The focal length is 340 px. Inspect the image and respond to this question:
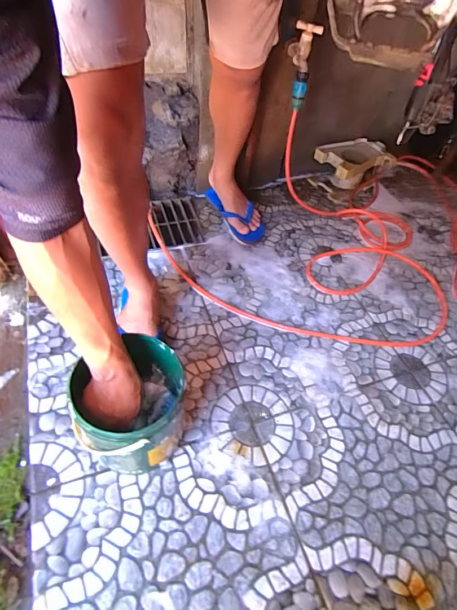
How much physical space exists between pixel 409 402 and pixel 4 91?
32.48 inches

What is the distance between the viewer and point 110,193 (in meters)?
0.479

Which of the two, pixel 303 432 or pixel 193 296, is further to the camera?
pixel 193 296

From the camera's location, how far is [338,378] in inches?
29.75

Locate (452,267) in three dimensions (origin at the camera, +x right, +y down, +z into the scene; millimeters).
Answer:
(689, -112, 1034)

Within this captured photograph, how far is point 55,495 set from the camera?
54.9 centimetres

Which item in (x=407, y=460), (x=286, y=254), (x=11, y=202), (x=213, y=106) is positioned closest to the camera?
(x=11, y=202)

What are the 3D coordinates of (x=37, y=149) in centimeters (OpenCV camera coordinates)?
(-14.5, -11.7, 26.4)

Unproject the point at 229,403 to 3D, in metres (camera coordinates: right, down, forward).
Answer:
(0.003, 0.207, 0.698)

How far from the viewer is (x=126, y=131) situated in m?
0.416

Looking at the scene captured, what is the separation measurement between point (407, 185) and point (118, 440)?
1.378 m

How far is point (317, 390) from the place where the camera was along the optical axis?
732 millimetres

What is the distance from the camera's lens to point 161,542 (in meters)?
0.524

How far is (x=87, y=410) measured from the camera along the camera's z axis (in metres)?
0.510

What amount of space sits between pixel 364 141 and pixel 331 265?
1.937 ft

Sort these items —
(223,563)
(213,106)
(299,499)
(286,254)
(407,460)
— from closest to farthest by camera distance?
(223,563) < (299,499) < (407,460) < (213,106) < (286,254)

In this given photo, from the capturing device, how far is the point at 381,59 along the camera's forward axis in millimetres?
282

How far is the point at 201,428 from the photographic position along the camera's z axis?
0.655 m

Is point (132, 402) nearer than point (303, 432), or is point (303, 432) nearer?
point (132, 402)

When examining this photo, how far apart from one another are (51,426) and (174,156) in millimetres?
773

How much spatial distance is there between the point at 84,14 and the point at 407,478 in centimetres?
83.6

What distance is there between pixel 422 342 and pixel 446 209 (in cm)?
64.9

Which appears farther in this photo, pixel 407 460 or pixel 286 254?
pixel 286 254
